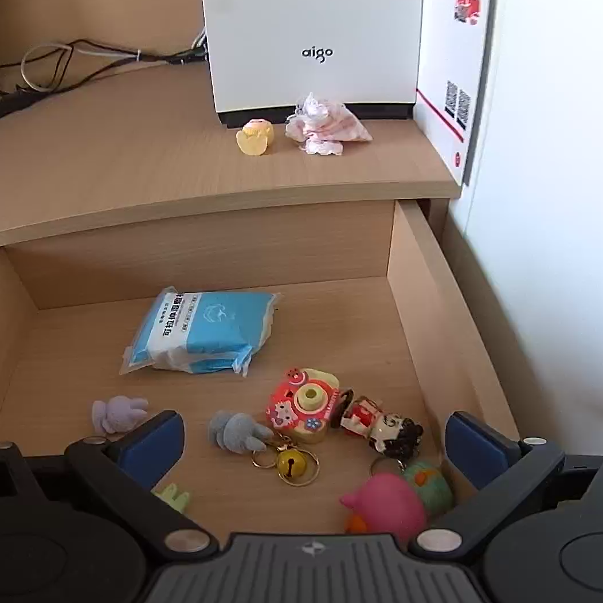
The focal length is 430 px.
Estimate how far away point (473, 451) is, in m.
0.106
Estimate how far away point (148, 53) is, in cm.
72.8
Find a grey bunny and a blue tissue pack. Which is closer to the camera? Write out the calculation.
Grey bunny: pixel (239, 432), depth ≈ 32.4 cm
Blue tissue pack: pixel (204, 335), depth ≈ 36.5 cm
Depths: 32.4 < 36.5
Closer to the camera: grey bunny
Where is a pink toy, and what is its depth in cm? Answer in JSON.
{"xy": [388, 504], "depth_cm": 26.6}
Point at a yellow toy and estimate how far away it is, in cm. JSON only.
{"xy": [256, 137], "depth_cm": 40.8}
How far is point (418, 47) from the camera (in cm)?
37.7
